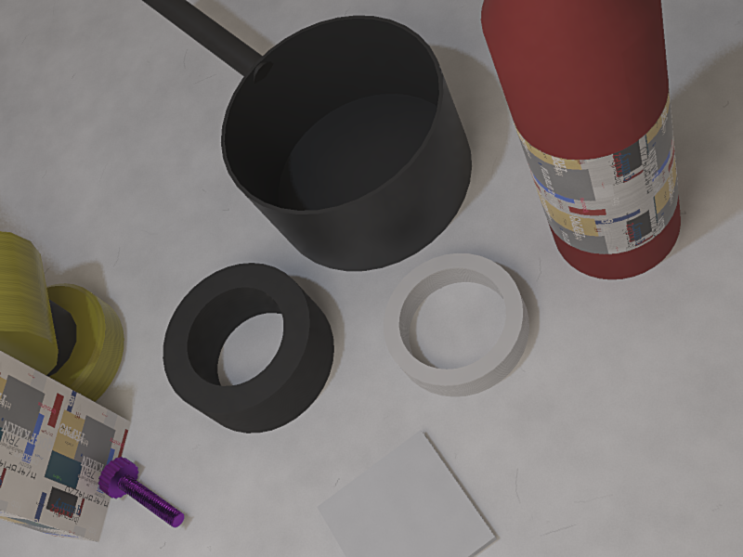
Could you tell me how far apart the pot at (341, 136) and the roll of tape at (438, 278) really are (millimeters)?
Answer:
170 mm.
Determine the physical width of the roll of tape at (438, 278). Measure in millimeters.
Answer:
97 mm.
I'd like the distance from the camera to the pot at (341, 136). Measure in millimeters.
Answer:
770 mm.
